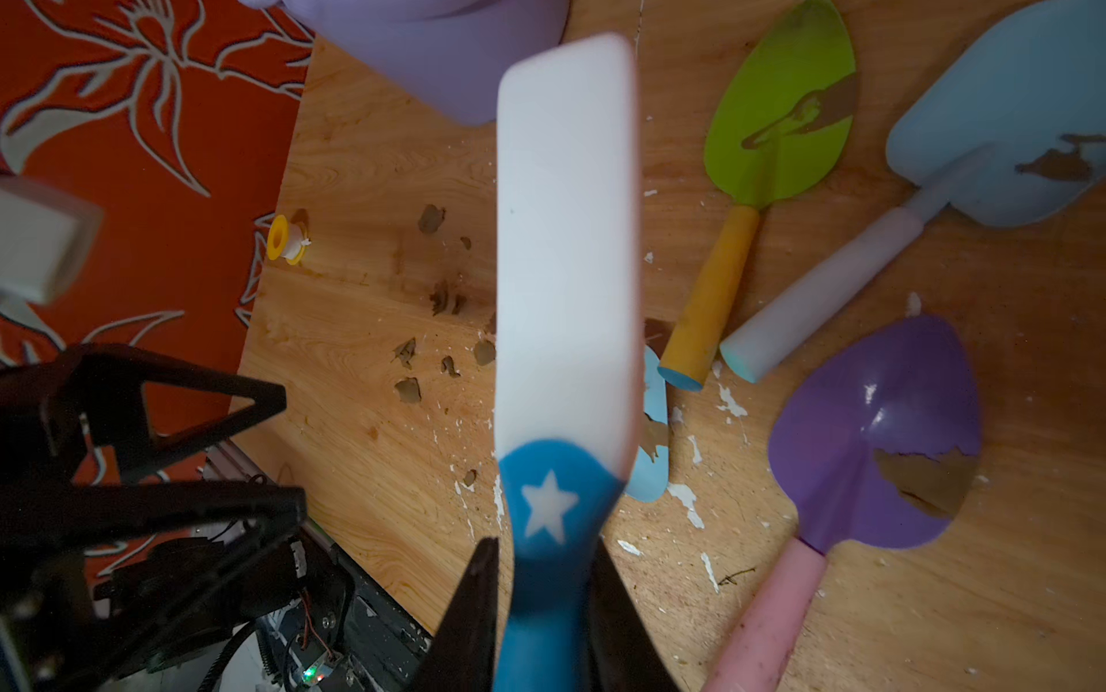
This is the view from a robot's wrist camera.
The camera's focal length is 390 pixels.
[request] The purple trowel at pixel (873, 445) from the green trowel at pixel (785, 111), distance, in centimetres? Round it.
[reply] Approx. 18 cm
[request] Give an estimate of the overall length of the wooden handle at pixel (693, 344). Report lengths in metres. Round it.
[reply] Approx. 0.11 m
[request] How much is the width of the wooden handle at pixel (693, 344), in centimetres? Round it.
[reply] Approx. 2 cm
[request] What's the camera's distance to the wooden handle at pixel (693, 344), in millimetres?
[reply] Approx. 208 mm
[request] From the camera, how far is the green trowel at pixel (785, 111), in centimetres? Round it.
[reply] Approx. 23 cm
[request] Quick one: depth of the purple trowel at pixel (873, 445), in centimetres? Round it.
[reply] Approx. 19 cm
